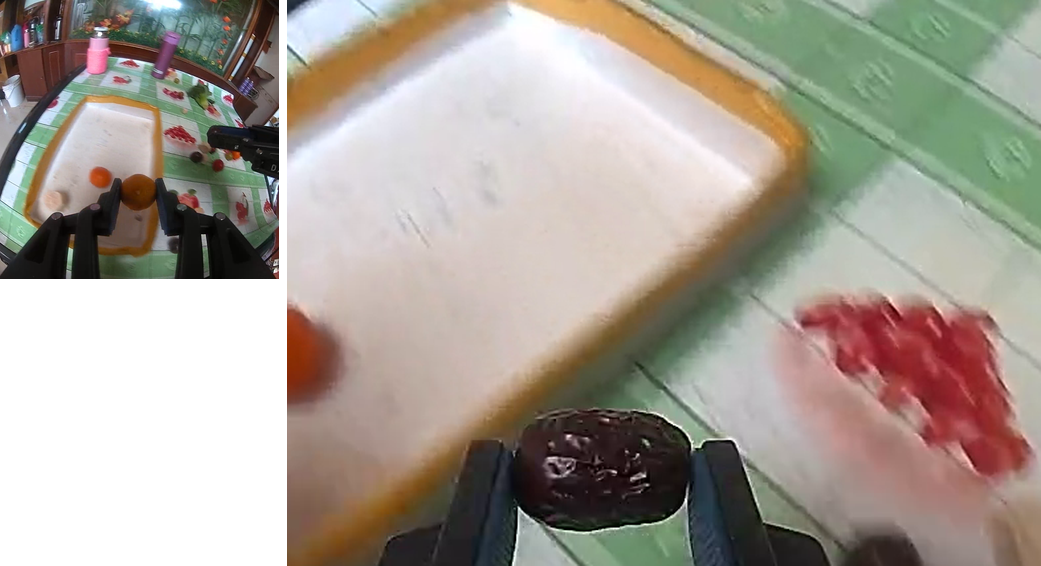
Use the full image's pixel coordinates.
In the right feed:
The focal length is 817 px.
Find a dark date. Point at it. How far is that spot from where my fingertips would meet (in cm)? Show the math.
Where the fingertips would meet: at (598, 478), depth ≈ 12.9 cm
Dark date: at (598, 465), depth ≈ 11.5 cm
Forward = object depth - fingertip depth = 11.5 - 12.9 = -1.4 cm
Right of the fingertips ≈ 0.0 cm
Down from the fingertips ≈ -0.6 cm
Total distance = sqrt(forward^2 + right^2 + down^2) = sqrt((-1.4)^2 + 0.0^2 + (-0.6)^2) = 1.5 cm
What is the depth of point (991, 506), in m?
0.230
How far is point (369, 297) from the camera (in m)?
0.301
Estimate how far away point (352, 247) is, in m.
0.316
